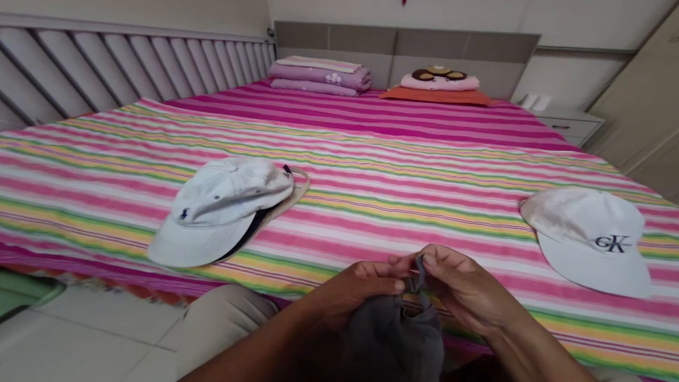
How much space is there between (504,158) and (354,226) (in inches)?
25.56

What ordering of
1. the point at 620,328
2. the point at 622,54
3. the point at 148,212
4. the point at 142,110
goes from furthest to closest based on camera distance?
the point at 622,54
the point at 142,110
the point at 148,212
the point at 620,328

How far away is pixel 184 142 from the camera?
793 mm

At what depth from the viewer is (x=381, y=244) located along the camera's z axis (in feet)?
1.418

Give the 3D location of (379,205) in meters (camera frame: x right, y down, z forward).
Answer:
(0.097, 0.043, 0.536)

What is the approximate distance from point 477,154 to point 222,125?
3.319ft

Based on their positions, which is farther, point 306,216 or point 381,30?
point 381,30

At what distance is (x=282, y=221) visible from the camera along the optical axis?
495 mm

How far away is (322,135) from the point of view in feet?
2.884

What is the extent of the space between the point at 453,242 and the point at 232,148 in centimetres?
72.0

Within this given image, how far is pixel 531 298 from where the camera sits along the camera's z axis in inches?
14.24

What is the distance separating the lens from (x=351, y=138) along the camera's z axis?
870 mm

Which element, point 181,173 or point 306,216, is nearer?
point 306,216

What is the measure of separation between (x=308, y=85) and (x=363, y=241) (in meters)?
1.617

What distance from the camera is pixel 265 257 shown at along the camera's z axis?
0.440 meters

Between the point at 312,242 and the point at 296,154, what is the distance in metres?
0.416

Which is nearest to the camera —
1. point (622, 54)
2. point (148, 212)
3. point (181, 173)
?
point (148, 212)

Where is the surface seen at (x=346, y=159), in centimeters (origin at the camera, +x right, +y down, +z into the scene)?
(2.6, -13.3, 71.0)

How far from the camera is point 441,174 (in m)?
0.629

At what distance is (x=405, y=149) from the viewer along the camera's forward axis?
2.560ft

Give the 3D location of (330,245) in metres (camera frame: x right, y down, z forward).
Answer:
(-0.013, 0.131, 0.437)

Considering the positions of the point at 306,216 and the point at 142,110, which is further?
the point at 142,110

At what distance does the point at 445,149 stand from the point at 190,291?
915mm
